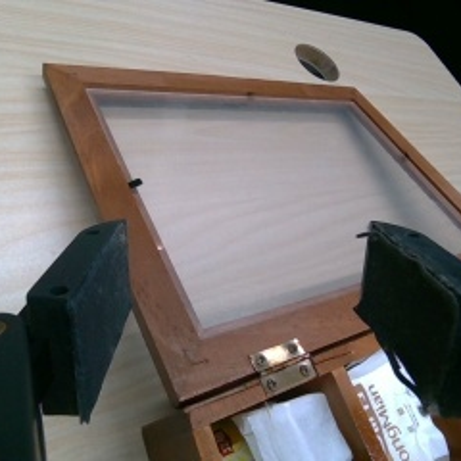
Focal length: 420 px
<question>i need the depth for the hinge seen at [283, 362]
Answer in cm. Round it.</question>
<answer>about 15 cm</answer>
